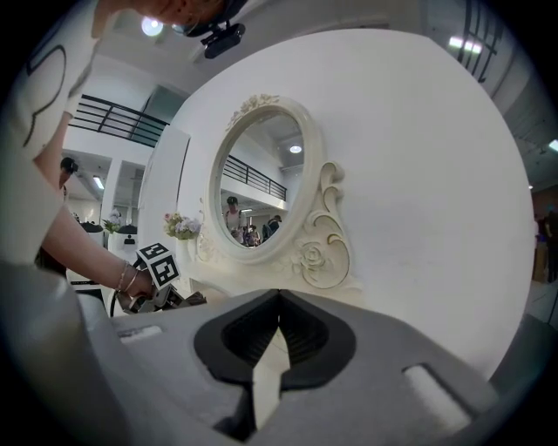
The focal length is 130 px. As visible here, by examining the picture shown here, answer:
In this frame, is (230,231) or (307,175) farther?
(230,231)

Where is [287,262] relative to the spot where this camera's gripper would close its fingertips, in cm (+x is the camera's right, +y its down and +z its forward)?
(2.7, 5.3, 24.3)

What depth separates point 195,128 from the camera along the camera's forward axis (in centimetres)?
94.3

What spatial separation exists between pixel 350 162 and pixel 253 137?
1.471 feet

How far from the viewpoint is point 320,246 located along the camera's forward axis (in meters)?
0.30

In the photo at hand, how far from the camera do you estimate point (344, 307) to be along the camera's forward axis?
7.0 cm

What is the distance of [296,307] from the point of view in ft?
0.26

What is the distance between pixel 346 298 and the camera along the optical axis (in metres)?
0.26

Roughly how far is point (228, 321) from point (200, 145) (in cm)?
112.7

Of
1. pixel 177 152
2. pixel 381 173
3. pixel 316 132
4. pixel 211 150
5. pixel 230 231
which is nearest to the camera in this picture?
pixel 381 173

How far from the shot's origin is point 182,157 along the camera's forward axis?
943mm

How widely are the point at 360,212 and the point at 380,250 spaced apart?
10.5cm

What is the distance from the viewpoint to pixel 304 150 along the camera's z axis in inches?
13.12

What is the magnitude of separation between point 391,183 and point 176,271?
1.757ft

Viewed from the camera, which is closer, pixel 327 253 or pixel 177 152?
pixel 327 253

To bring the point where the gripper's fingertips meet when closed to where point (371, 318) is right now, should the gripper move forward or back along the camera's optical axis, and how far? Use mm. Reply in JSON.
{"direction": "back", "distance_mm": 52}

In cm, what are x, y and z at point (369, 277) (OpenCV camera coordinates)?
(21.8, 13.1, 27.3)

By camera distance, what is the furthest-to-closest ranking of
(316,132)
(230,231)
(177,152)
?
(177,152) > (230,231) > (316,132)

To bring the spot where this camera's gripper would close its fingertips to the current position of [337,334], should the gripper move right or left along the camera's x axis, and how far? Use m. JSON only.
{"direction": "right", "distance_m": 0.034}

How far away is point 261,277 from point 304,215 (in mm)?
231

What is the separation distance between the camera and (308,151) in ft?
1.07

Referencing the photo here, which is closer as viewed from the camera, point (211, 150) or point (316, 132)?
point (316, 132)

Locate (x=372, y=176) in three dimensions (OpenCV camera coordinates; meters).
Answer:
(0.232, -0.119, 0.280)

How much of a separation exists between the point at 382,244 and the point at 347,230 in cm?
9.1

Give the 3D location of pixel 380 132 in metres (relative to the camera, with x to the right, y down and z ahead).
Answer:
(0.273, -0.247, 0.263)

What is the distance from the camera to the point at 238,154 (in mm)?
573

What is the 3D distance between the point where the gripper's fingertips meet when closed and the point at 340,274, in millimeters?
229
